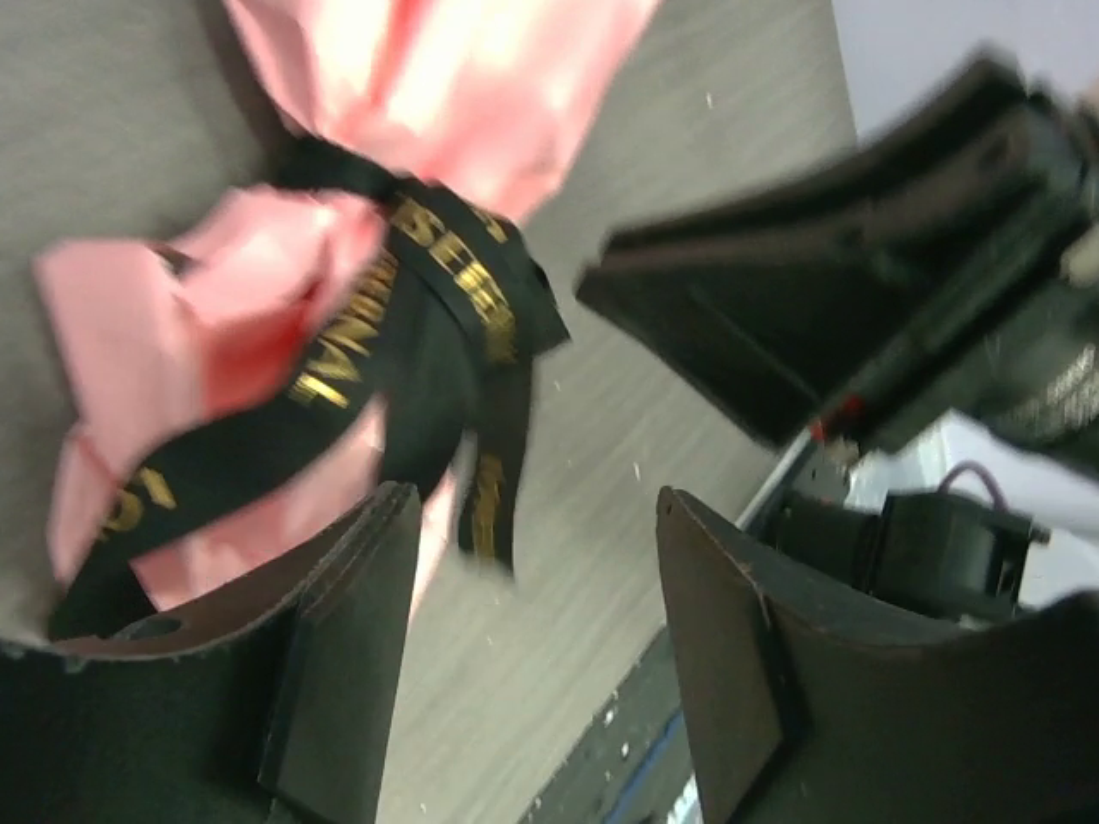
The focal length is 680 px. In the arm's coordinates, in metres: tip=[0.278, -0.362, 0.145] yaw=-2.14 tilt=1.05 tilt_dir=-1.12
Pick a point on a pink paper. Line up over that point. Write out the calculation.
Pink paper: pixel (471, 95)
Where the gripper would land: (410, 474)
Error right in the image ≈ 0.033 m
Error up in the image ≈ 0.119 m
Image right, in the arm's axes = (cos(yaw), sin(yaw)) = (cos(-2.14), sin(-2.14)) = (-0.539, -0.842)
Image up, in the arm's axes = (-sin(yaw), cos(yaw)) = (0.842, -0.539)
Move = error right × image right + error up × image up = 0.033 × (-0.539, -0.842) + 0.119 × (0.842, -0.539) = (0.082, -0.092) m
New position = tip + move = (0.278, -0.362) + (0.082, -0.092) = (0.360, -0.454) m
Distance to move = √(0.082² + (-0.092)²) = 0.123 m
Already lined up (within 0.02 m)? 0.123 ≥ 0.02, so no
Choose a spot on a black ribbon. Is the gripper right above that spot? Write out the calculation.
Black ribbon: pixel (443, 325)
Where the gripper would land: (410, 474)
Error right in the image ≈ 0.009 m
Error up in the image ≈ 0.042 m
Image right, in the arm's axes = (cos(yaw), sin(yaw)) = (cos(-2.14), sin(-2.14)) = (-0.539, -0.842)
Image up, in the arm's axes = (-sin(yaw), cos(yaw)) = (0.842, -0.539)
Move = error right × image right + error up × image up = 0.009 × (-0.539, -0.842) + 0.042 × (0.842, -0.539) = (0.031, -0.030) m
New position = tip + move = (0.278, -0.362) + (0.031, -0.030) = (0.309, -0.392) m
Distance to move = √(0.031² + (-0.030)²) = 0.043 m
Lined up (within 0.02 m)? 0.043 ≥ 0.02, so no
